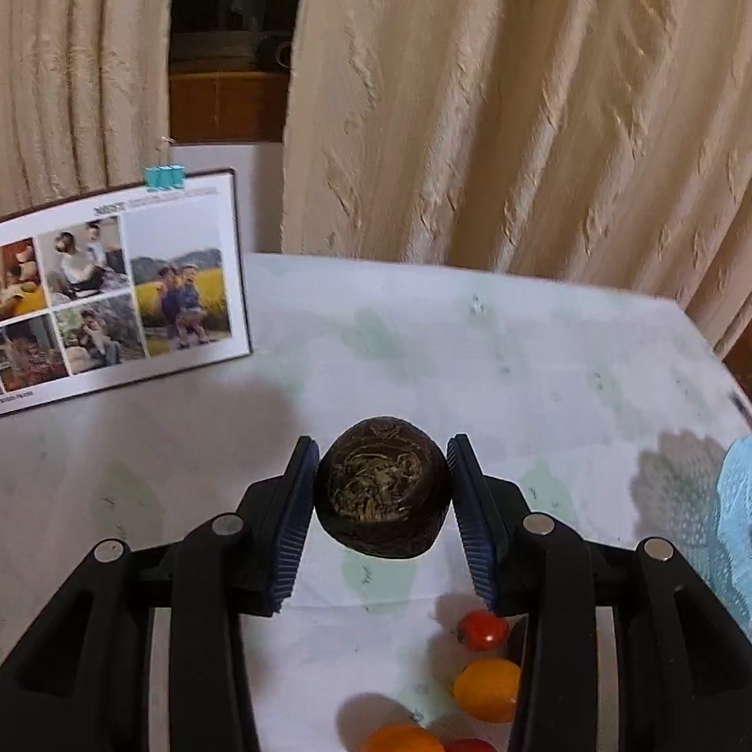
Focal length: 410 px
Q: Can I get the width of the dark brown round fruit in millimeters?
A: About 38mm.
Q: The photo calendar — depth in millimeters?
A: About 223mm.
Q: Camera-to-dark brown round fruit range in millimeters?
A: About 103mm.
